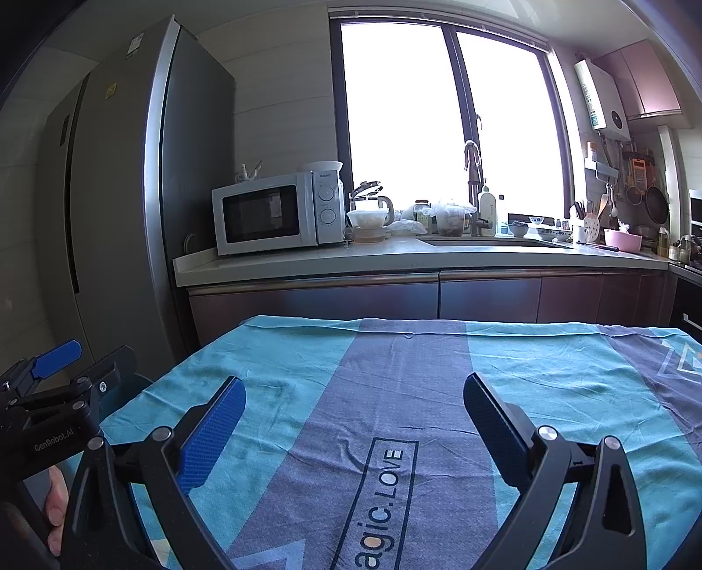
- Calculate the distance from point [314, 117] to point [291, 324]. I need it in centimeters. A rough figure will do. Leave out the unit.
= 109
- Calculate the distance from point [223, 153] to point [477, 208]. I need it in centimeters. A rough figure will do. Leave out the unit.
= 120
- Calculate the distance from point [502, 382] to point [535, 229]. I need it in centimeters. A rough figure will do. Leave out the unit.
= 121
